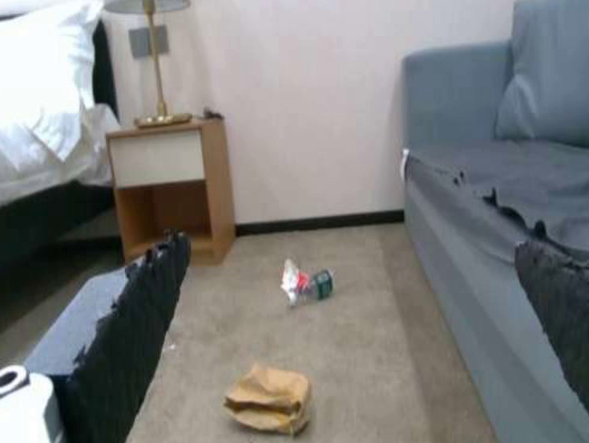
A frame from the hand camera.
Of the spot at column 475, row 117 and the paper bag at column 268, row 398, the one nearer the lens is the paper bag at column 268, row 398.
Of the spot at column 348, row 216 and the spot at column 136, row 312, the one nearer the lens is the spot at column 136, row 312.
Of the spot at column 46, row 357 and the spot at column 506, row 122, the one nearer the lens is the spot at column 46, row 357.
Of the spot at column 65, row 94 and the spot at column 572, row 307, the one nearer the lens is the spot at column 572, row 307.
